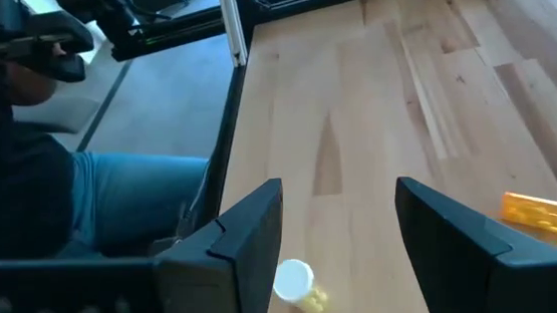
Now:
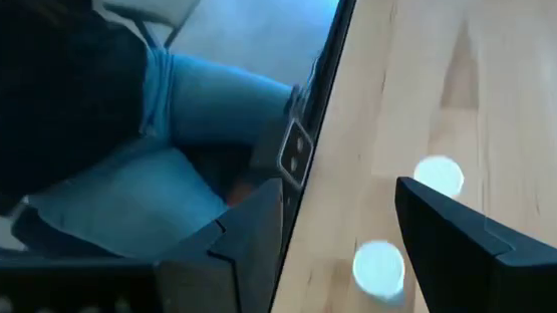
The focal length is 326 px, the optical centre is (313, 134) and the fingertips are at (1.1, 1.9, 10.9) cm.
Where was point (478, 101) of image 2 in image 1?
[341, 186]
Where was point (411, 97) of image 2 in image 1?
[290, 190]
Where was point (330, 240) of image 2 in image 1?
out of view
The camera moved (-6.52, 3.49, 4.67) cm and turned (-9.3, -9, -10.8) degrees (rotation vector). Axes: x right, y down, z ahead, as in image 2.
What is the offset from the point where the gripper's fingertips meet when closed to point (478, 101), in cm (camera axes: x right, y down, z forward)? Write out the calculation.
In image 1: (341, 186)
Lens distortion: small
Corrected for the turn = (341, 186) rotated by (9.3, 9, 10.8) degrees = (387, 143)
Disparity in x = 387 - 478 = -91 px
Pixels from centre = 387 - 313 = 74 px
Depth = (focal length × move right - pixels from centre × move ahead) / disparity = (326 × (-6.52) - 74 × 4.67) / (-91) = (-2125.52 - 345.58) / (-91) = -2471.1 / (-91) = 27.2 cm
Right of the camera = (x - centre x) × depth / focal length = (478 - 313) × 27.2 / 326 = 13.8 cm
Down from the camera = (y - centre y) × depth / focal length = (101 - 134) × 27.2 / 326 = -2.8 cm
From the fingertips = (right, down, depth) - fingertips = (13.8, -2.8, 27.2) - (1.1, 1.9, 10.9) = (12.7, -4.7, 16.3) cm
Would closing now pinch that exact spot? no
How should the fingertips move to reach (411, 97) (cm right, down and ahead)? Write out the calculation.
In image 1: (290, 190)
Lens distortion: small
Corrected for the turn = (290, 190) rotated by (9.3, 9, 10.8) degrees = (336, 136)
Disparity in x = 336 - 411 = -75 px
Pixels from centre = 336 - 313 = 23 px
Depth = (focal length × move right - pixels from centre × move ahead) / disparity = (326 × (-6.52) - 23 × 4.67) / (-75) = (-2125.52 - 107.41) / (-75) = -2232.93 / (-75) = 29.8 cm
Right of the camera = (x - centre x) × depth / focal length = (411 - 313) × 29.8 / 326 = 9.0 cm
Down from the camera = (y - centre y) × depth / focal length = (97 - 134) × 29.8 / 326 = -3.4 cm
From the fingertips = (right, down, depth) - fingertips = (9.0, -3.4, 29.8) - (1.1, 1.9, 10.9) = (7.9, -5.3, 18.9) cm
Would closing now pinch that exact spot? no
